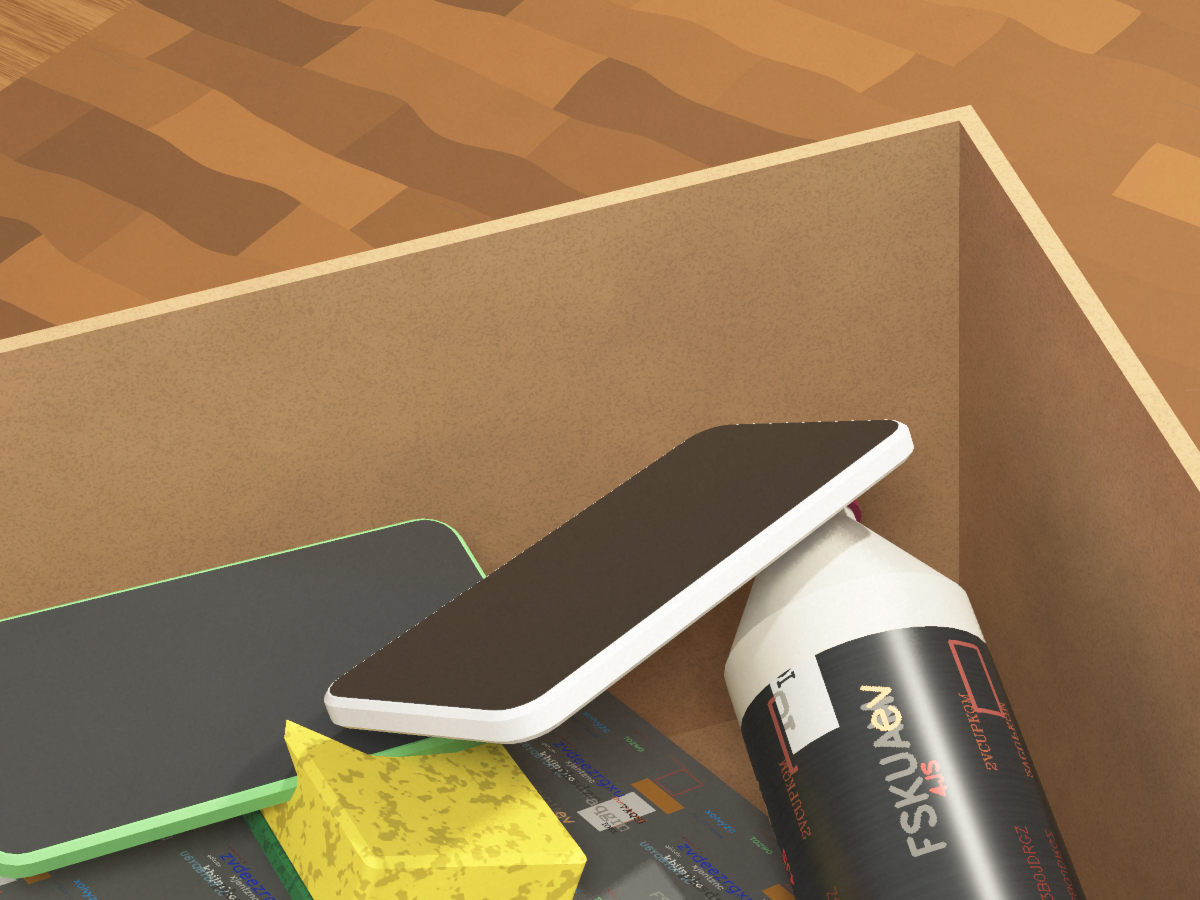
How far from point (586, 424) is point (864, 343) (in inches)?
3.26

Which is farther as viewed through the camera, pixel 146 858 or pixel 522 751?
pixel 522 751

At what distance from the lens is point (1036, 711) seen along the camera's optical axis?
0.738 meters

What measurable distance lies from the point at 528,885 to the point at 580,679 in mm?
72

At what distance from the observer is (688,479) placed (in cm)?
64.2

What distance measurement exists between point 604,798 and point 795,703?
0.087m

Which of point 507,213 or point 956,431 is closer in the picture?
point 956,431

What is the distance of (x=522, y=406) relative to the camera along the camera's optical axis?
0.693m

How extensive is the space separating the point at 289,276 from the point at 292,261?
0.363 m

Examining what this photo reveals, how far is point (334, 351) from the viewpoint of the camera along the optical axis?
0.663 meters

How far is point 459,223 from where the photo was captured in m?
1.013

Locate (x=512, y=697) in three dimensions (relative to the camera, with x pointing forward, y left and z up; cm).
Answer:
(54.3, 1.9, -5.4)

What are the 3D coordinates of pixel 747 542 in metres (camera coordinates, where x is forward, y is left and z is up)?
(0.586, -0.035, -0.022)

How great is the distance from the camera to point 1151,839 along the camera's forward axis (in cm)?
65.9

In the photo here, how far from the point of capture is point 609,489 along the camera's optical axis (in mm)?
723

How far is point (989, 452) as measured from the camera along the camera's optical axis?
0.718 metres

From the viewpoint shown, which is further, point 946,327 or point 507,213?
point 507,213

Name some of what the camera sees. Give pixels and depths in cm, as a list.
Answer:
- phone [615, 582]: 58.9 cm
